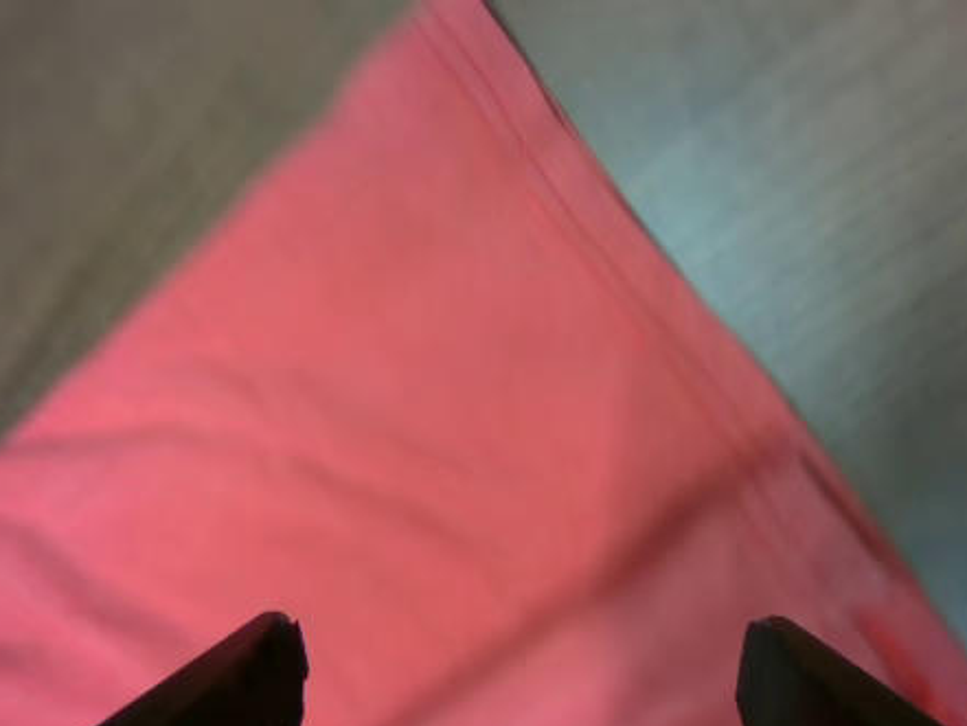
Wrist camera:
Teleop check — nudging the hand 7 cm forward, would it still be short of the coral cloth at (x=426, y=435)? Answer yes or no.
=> yes
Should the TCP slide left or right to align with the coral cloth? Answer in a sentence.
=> To line up with the coral cloth, the gripper must shift left.
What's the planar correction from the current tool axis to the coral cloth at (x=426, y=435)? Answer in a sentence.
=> Aligning the claw with the coral cloth at (x=426, y=435) in the gripper's own frame takes 3.1 cm to the left and 3.6 cm down.
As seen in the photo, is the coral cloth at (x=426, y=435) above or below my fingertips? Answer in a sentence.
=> The coral cloth at (x=426, y=435) appears above the fingertips in the photo.
